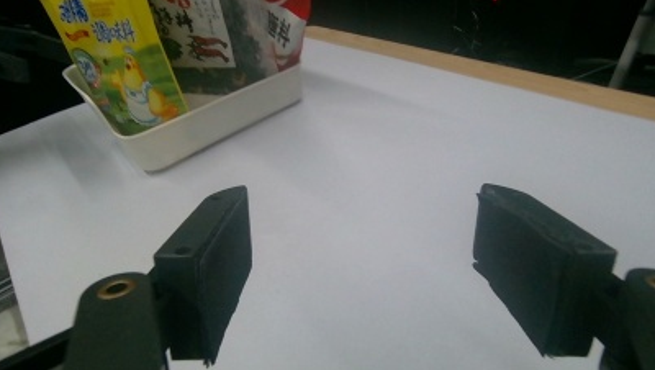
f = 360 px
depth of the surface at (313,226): 29 centimeters
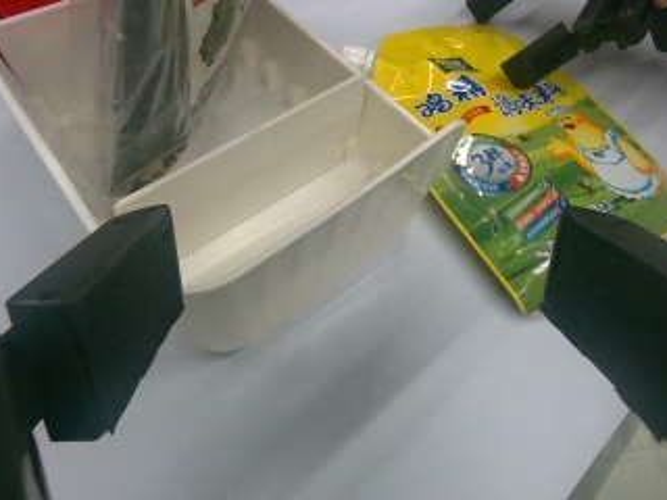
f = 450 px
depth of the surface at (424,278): 23 centimeters
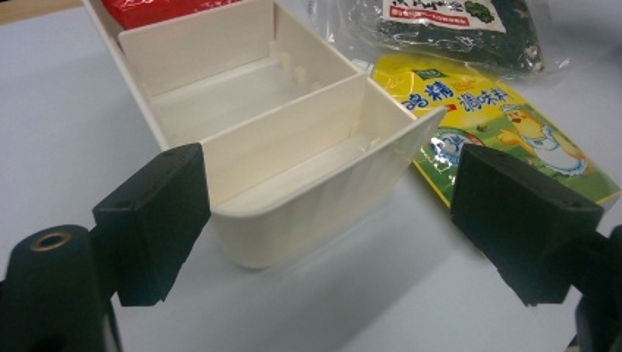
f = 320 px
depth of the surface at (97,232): 7 centimeters
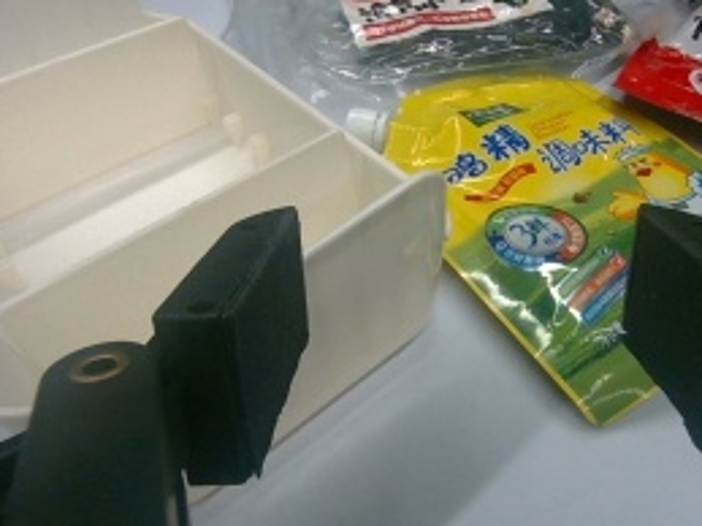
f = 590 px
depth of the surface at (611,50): 33 centimeters
